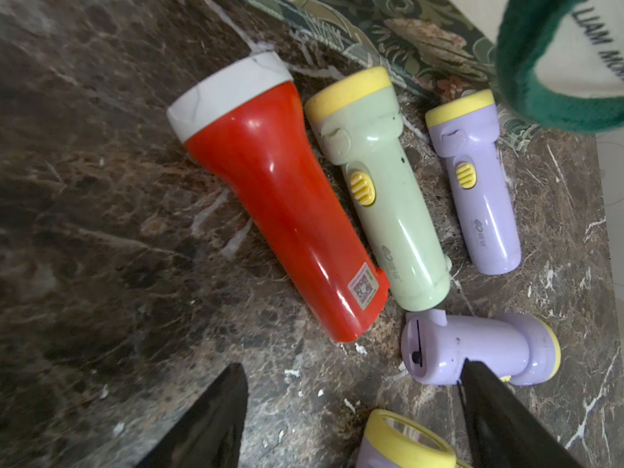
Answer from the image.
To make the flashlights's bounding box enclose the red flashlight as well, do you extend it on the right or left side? Left.
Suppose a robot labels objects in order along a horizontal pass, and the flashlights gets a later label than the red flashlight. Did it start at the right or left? Left.
